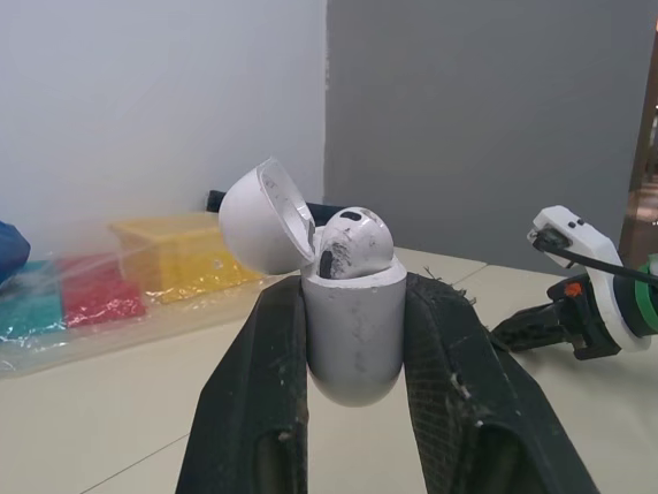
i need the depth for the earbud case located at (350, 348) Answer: It's about 8.2 cm away.
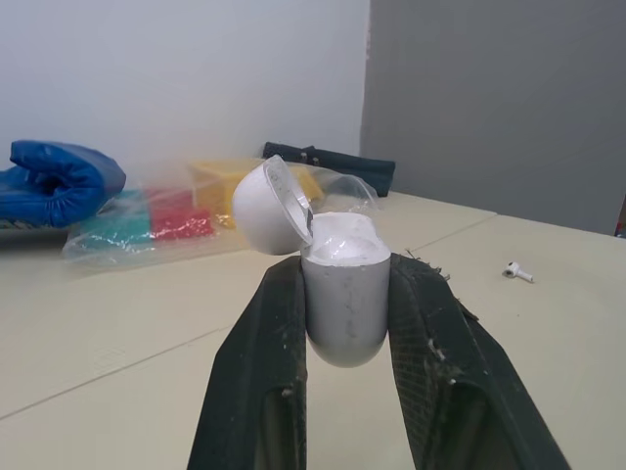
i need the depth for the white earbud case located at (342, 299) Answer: It's about 8.1 cm away.
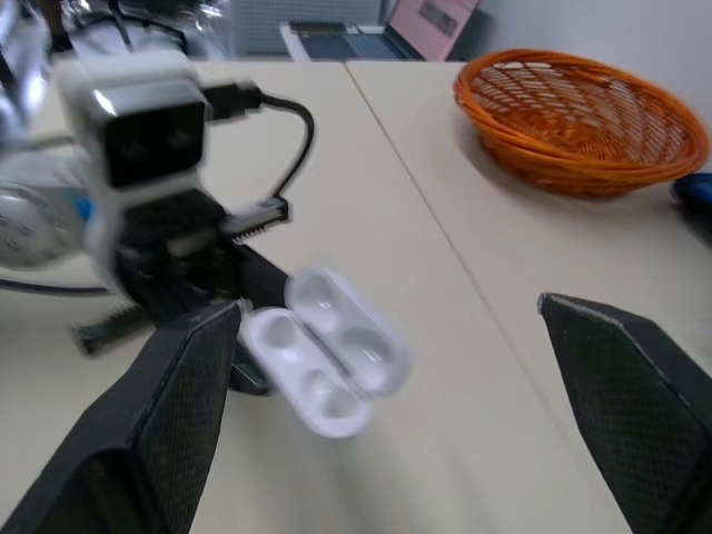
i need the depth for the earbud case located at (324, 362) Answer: It's about 15.1 cm away.
